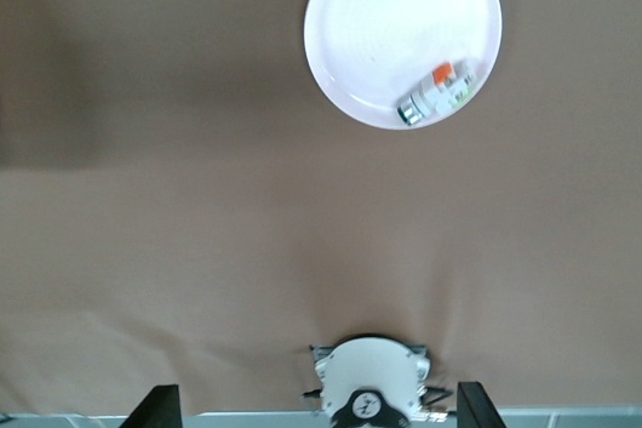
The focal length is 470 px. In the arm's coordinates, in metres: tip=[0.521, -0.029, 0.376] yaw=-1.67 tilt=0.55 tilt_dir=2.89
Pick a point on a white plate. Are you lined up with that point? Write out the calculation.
White plate: at (402, 5)
Spot straight below the gripper: (369, 45)
Gap right in the image: about 0.030 m
Gap up in the image: about 0.037 m
Image right, in the arm's axes = (cos(yaw), sin(yaw)) = (cos(-1.67), sin(-1.67)) = (-0.099, -0.995)
Image up, in the arm's axes = (-sin(yaw), cos(yaw)) = (0.995, -0.099)
Move = gap right * image right + gap up * image up = 0.030 * (-0.099, -0.995) + 0.037 * (0.995, -0.099) = (0.034, -0.034) m
Goal = tip + move = (0.521, -0.029) + (0.034, -0.034) = (0.555, -0.063) m
Distance to move = sqrt(0.034^2 + (-0.034)^2) = 0.048 m
Lined up (within 0.02 m)? 0.048 >= 0.02, so no
